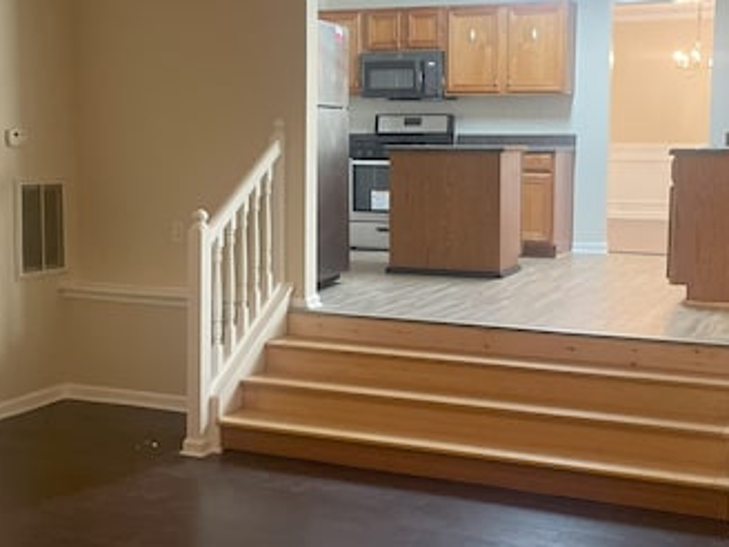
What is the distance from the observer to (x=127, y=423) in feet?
17.7

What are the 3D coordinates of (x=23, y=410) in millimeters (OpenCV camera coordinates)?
(-1921, 769, 5654)

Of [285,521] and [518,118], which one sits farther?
[518,118]

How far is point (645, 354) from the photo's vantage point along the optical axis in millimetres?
4509

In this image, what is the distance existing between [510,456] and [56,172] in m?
3.18

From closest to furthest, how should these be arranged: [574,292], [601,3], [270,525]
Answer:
[270,525] → [574,292] → [601,3]

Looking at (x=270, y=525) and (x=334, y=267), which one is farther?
(x=334, y=267)

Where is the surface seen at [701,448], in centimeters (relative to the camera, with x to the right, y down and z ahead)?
(141, 73, 406)

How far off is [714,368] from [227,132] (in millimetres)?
2855

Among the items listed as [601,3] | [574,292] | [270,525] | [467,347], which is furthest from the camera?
[601,3]

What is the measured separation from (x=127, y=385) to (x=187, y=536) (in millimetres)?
2150

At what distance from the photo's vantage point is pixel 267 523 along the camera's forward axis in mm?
3927

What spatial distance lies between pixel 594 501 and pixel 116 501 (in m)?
2.01

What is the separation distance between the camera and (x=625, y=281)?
668 centimetres

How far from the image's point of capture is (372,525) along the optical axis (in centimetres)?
389

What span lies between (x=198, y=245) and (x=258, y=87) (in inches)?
44.0

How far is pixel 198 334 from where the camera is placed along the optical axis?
4.74 metres

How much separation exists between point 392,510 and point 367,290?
233 cm

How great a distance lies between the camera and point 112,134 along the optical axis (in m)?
5.78

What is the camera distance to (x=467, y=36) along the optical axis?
8483 mm

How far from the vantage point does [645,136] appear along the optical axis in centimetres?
1006

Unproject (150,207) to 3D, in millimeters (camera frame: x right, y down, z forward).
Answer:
(-1237, -382, 5726)

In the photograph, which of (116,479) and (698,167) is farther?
(698,167)
